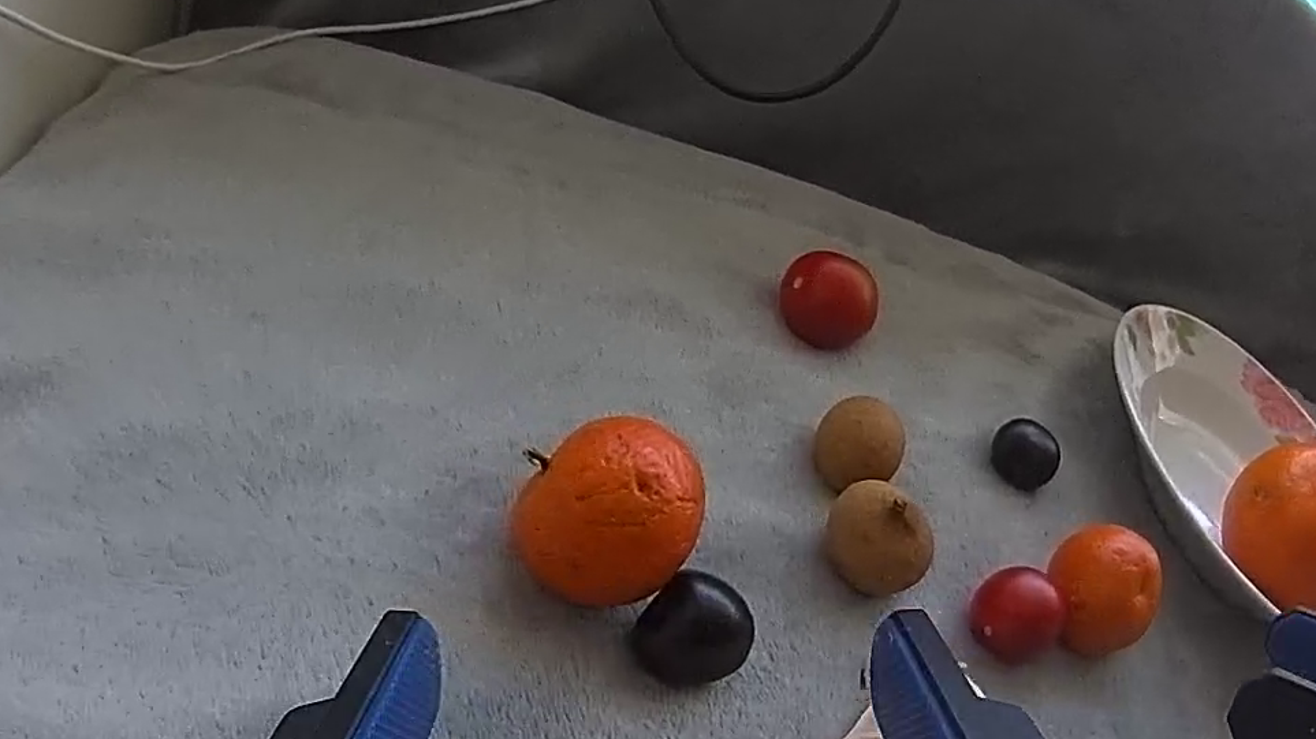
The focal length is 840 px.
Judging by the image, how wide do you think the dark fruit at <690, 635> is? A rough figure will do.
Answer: Approximately 1 inch
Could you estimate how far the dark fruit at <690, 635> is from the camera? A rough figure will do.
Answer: Approximately 6 inches
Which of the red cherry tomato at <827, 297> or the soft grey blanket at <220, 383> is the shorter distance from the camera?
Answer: The soft grey blanket
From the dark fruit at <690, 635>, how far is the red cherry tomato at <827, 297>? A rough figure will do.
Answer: Approximately 5 inches
